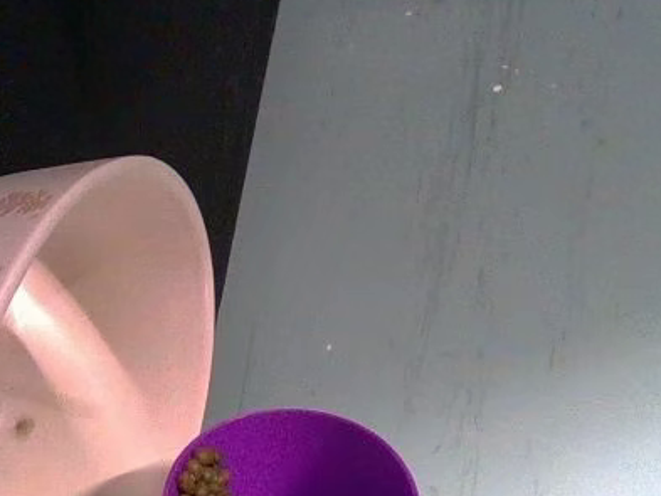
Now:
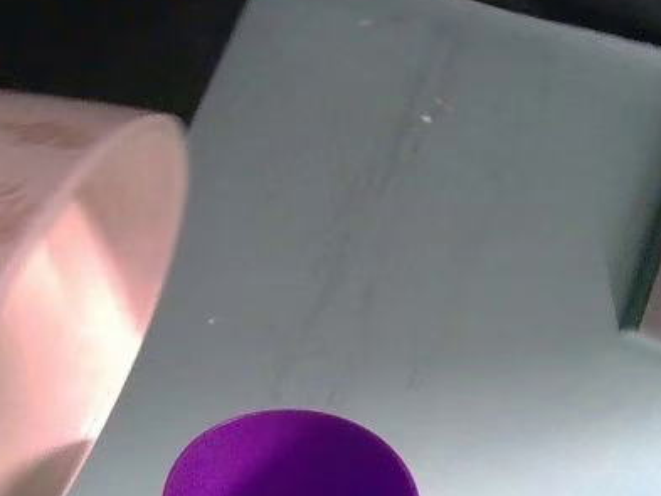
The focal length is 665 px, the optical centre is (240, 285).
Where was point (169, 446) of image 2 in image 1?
hidden
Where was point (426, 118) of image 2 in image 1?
[496, 88]
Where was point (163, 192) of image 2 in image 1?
[179, 230]
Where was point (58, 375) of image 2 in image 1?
[132, 429]
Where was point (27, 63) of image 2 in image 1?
[47, 147]
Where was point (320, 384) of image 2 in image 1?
[454, 385]
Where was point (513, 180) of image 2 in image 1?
[609, 123]
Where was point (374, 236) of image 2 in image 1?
[472, 221]
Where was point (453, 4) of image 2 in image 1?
out of view
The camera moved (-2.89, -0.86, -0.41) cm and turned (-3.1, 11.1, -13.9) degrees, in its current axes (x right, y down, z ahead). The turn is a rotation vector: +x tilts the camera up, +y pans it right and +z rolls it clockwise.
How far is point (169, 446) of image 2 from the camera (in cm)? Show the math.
In image 1: hidden, so can't triangulate
Depth by eye ≈ 74.3 cm
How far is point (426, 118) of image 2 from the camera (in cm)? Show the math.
In image 1: (496, 88)
Lens distortion: small
With the camera's turn undone = (496, 88) rotated by (3.1, -11.1, 13.9) degrees = (402, 111)
Parallax in x = 402 - 426 = -24 px
Pixels from centre = 402 - 240 = 162 px
Depth = (focal length * move right - pixels from centre * move ahead) / parallax = (665 * (-2.89) - 162 * (-0.41)) / (-24) = (-1921.85 - (-66.42)) / (-24) = -1855.43 / (-24) = 77.3 cm
